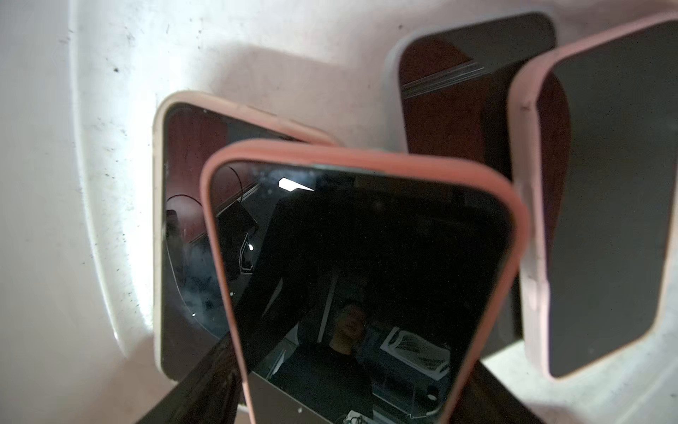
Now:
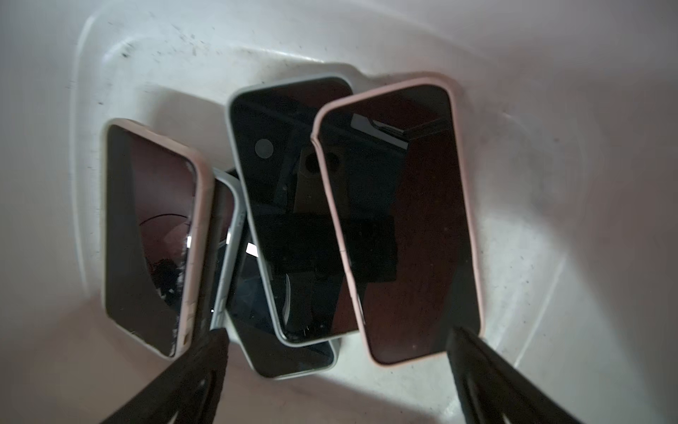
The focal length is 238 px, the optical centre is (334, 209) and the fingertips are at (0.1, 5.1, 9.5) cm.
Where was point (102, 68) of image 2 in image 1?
[116, 9]
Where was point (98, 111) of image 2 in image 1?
[114, 85]
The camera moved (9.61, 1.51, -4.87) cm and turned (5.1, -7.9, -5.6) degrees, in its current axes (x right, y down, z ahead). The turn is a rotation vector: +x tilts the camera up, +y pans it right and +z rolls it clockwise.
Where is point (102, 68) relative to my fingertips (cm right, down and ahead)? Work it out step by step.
Same point in image 1: (116, 9)
Lens distortion: small
With the camera's turn undone = (116, 9) rotated by (-5.1, 7.9, 5.6) degrees = (197, 44)
Shift in x = 197 − 102 = 95 px
Pixels from centre = 197 − 334 = -137 px
Depth = (focal length × move right − pixels from centre × move ahead) ÷ shift = (238 × 9.61 − (-137) × (-4.87)) ÷ 95 = (2287.18 − 667.19) ÷ 95 = 1619.99 ÷ 95 = 17.1 cm
Right of the camera ≈ -16.8 cm
Down from the camera ≈ -9.5 cm
Offset = (right, down, depth) − fingertips = (-16.8, -9.5, 17.1) − (0.1, 5.1, 9.5) = (-16.9, -14.6, 7.6) cm
Is that point where the fingertips would close? no
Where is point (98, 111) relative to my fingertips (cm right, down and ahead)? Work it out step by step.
Same point in image 1: (114, 85)
Lens distortion: small
With the camera's turn undone = (114, 85) rotated by (-5.1, 7.9, 5.6) degrees = (185, 105)
Shift in x = 185 − 98 = 87 px
Pixels from centre = 185 − 334 = -149 px
Depth = (focal length × move right − pixels from centre × move ahead) ÷ shift = (238 × 9.61 − (-149) × (-4.87)) ÷ 87 = (2287.18 − 725.63) ÷ 87 = 1561.55 ÷ 87 = 17.9 cm
Right of the camera ≈ -17.9 cm
Down from the camera ≈ -6.9 cm
Offset = (right, down, depth) − fingertips = (-17.9, -6.9, 17.9) − (0.1, 5.1, 9.5) = (-18.0, -12.0, 8.4) cm
Is that point where the fingertips would close? no
